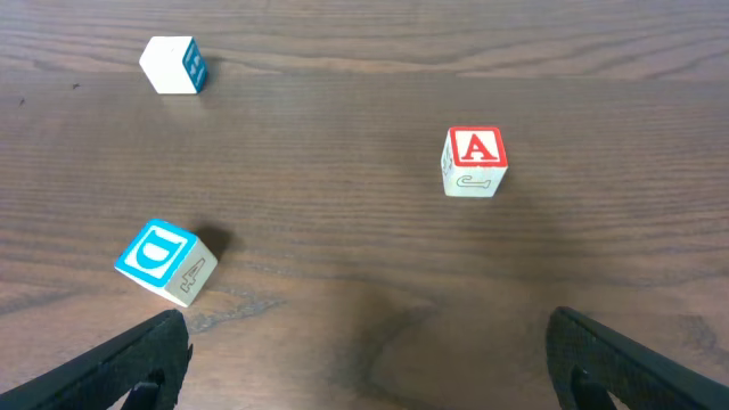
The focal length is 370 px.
To tow the cube at pixel (171, 60) further from the centre of the photo, which side of it should the rope be tied to, left or right?

left

If the block at pixel (168, 262) were pushed directly toward the centre of the photo, which way would it move in the image, right or left?

right

Tearing strips off a print of this image starting at its bottom, which of the block at pixel (168, 262) or the cube at pixel (171, 60) is torn away first?

the block

